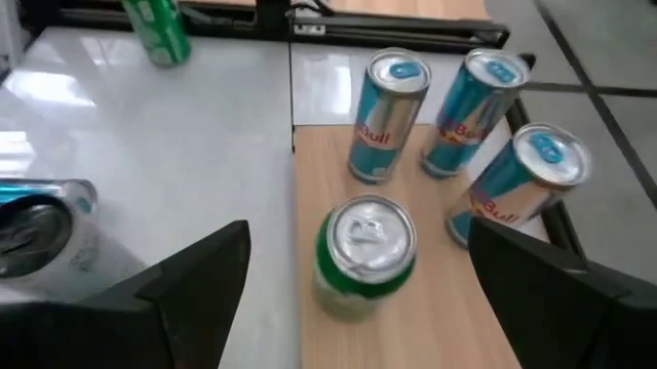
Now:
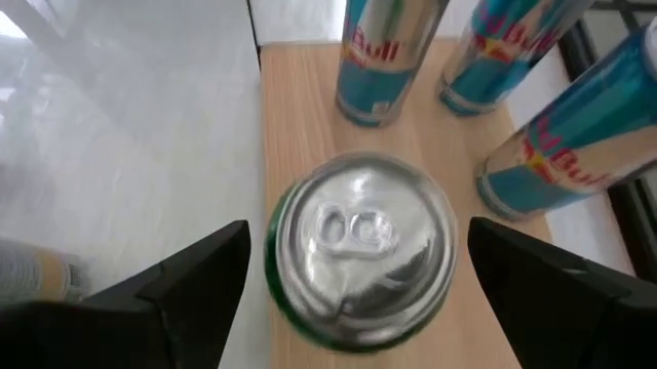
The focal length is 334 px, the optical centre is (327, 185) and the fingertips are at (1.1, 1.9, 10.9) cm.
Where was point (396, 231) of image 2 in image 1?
[386, 234]
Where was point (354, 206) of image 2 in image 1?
[366, 220]
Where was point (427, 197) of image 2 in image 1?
[403, 219]
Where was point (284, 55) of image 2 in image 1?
[311, 133]
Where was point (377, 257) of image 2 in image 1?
[377, 245]
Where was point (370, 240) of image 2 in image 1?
[373, 234]
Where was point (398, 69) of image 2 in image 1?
[390, 147]
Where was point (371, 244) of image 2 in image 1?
[374, 239]
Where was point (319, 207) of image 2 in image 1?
[348, 219]
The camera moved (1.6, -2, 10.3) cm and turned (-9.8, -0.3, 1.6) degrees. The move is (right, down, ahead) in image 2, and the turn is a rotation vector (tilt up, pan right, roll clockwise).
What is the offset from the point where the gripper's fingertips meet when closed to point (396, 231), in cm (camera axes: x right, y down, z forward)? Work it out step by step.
Match in image 1: (386, 234)
Lens distortion: small
Without the rotation = (386, 234) rotated by (9.8, 0.3, -1.6) degrees = (388, 175)
Shift in y = 175 - 231 = -56 px
Pixels from centre = 175 - 185 = -10 px
Depth = (focal length · move down - pixels from centre · move ahead) / shift = (334 · (-2) - (-10) · 10.3) / (-56) = (-668 - (-103)) / (-56) = -565 / (-56) = 10.1 cm
Right of the camera = (x - centre x) · depth / focal length = (396 - 327) · 10.1 / 334 = 2.1 cm
Down from the camera = (y - centre y) · depth / focal length = (231 - 185) · 10.1 / 334 = 1.4 cm
From the fingertips = (right, down, depth) - fingertips = (2.1, 1.4, 10.1) - (1.1, 1.9, 10.9) = (1.0, -0.5, -0.8) cm
Between the fingers? yes
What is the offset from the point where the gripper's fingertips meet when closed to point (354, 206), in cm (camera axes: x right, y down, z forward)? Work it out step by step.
Match in image 1: (366, 220)
Lens distortion: small
Without the rotation = (366, 220) rotated by (9.8, 0.3, -1.6) degrees = (368, 162)
Shift in y = 162 - 206 = -44 px
Pixels from centre = 162 - 185 = -23 px
Depth = (focal length · move down - pixels from centre · move ahead) / shift = (334 · (-2) - (-23) · 10.3) / (-44) = (-668 - (-236.9)) / (-44) = -431.1 / (-44) = 9.8 cm
Right of the camera = (x - centre x) · depth / focal length = (354 - 327) · 9.8 / 334 = 0.8 cm
Down from the camera = (y - centre y) · depth / focal length = (206 - 185) · 9.8 / 334 = 0.6 cm
From the fingertips = (right, down, depth) - fingertips = (0.8, 0.6, 9.8) - (1.1, 1.9, 10.9) = (-0.3, -1.3, -1.1) cm
Between the fingers? maybe
